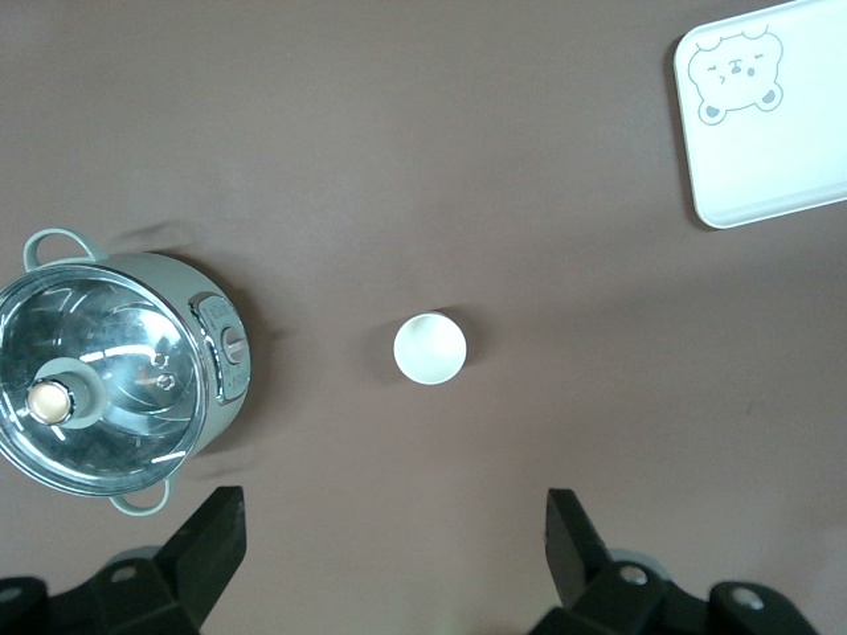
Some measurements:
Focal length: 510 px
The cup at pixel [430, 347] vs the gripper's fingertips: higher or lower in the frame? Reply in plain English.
In the frame, the cup at pixel [430, 347] appears higher than the gripper's fingertips.
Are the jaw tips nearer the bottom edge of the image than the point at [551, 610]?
No.
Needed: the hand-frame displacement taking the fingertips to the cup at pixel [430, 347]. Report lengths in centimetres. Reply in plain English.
1.3 centimetres to the right, 0.3 centimetres up and 38.3 centimetres forward from the fingertips.
